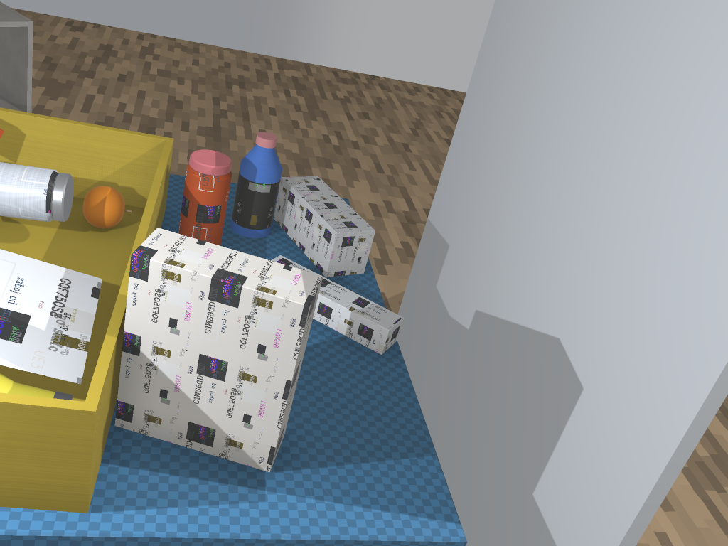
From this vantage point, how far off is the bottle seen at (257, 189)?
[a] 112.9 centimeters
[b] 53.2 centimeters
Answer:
[a]
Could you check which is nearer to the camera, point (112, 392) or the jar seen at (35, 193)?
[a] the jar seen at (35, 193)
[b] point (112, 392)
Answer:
[b]
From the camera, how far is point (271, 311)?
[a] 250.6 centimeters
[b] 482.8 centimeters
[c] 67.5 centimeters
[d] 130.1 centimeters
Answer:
[c]
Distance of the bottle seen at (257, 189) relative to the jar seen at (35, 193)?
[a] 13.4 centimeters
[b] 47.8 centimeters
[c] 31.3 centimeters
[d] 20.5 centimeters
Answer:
[c]
